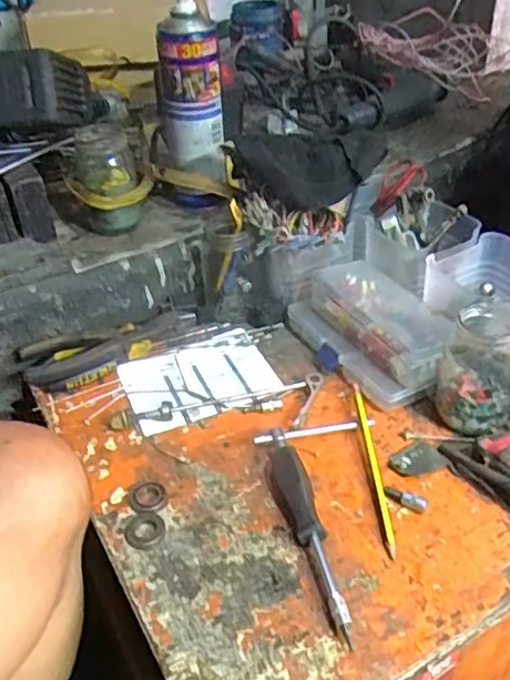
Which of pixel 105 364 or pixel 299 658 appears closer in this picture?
pixel 299 658

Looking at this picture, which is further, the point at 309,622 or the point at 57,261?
the point at 57,261

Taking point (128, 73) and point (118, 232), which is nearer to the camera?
point (118, 232)

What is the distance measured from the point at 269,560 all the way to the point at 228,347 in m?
0.254

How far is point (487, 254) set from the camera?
0.681 m

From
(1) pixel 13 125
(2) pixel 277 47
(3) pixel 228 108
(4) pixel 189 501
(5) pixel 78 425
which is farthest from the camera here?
(2) pixel 277 47

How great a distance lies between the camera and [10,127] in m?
0.683

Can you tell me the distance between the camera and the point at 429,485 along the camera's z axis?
541mm

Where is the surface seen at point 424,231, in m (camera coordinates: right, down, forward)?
(0.187, -0.120, 0.727)

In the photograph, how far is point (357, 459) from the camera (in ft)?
1.857

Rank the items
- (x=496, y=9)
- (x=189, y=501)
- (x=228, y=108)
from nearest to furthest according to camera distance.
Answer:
(x=189, y=501) < (x=228, y=108) < (x=496, y=9)

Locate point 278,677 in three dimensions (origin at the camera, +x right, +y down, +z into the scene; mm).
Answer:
(15, 214, 427)

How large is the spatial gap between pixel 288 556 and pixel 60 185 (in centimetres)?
53.0

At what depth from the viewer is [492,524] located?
51.0cm

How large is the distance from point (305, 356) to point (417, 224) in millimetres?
198

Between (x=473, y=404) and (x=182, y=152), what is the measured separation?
16.93 inches

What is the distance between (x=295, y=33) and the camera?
127.7cm

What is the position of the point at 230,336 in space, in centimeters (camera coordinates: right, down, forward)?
(-2.6, -0.4, 69.8)

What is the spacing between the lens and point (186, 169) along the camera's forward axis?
2.466 feet

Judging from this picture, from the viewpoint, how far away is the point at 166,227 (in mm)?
753

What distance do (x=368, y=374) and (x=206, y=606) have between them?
264 mm

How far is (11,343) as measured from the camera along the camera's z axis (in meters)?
0.668

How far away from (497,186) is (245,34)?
525mm
